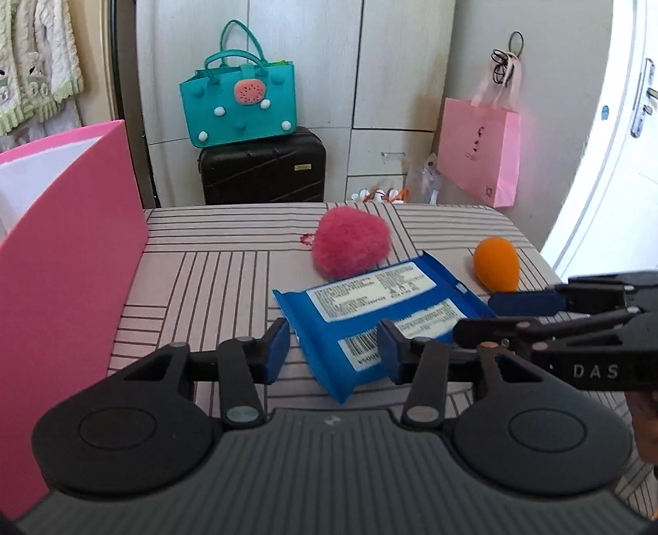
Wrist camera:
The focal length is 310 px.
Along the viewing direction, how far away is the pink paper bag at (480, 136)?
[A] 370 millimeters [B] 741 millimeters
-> B
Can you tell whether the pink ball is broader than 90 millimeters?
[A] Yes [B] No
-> B
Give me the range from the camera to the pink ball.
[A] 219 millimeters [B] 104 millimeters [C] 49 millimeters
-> A
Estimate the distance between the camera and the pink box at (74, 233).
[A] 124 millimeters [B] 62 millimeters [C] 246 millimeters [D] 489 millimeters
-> A
